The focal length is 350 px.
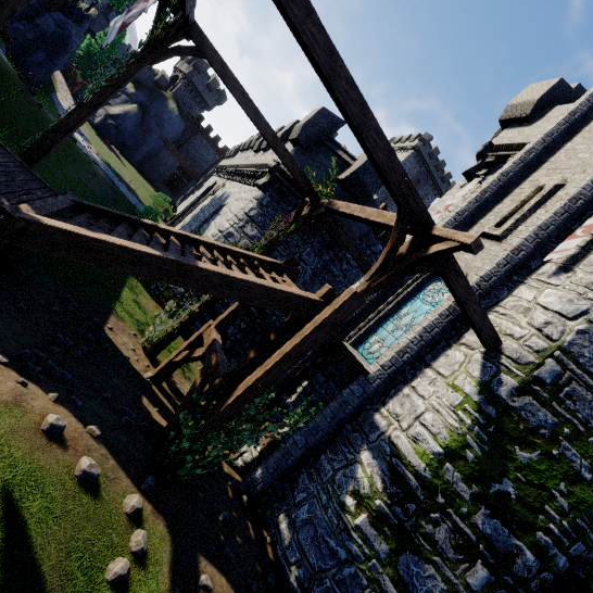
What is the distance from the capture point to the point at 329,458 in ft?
28.5

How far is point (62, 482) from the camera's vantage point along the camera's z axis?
440 cm

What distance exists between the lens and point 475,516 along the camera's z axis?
22.9 feet

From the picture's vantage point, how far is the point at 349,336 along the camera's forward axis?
443 inches

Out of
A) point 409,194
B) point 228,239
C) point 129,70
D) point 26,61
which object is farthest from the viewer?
point 26,61

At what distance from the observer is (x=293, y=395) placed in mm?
11217

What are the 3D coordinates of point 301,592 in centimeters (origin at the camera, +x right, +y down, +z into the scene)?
(10, 615, 732)

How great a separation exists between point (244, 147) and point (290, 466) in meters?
29.4

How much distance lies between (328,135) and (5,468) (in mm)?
15646

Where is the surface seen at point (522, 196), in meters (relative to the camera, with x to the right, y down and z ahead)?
(6.94, -3.10, 10.69)

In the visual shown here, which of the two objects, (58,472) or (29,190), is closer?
(58,472)

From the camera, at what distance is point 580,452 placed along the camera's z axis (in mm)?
6855

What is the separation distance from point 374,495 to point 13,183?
9666 mm

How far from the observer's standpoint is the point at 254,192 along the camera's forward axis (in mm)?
17284

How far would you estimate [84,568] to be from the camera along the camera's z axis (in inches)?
162

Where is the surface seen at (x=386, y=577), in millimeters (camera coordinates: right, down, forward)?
(1793, 5619, 7066)

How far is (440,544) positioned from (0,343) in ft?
29.2

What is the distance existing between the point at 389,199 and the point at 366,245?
153 feet

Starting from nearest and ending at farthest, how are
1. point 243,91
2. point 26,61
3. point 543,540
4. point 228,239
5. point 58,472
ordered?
1. point 58,472
2. point 543,540
3. point 243,91
4. point 228,239
5. point 26,61

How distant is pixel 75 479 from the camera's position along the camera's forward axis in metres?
4.61

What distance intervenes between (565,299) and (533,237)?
1.92 meters

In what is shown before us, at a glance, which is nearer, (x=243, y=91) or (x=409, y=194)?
(x=409, y=194)
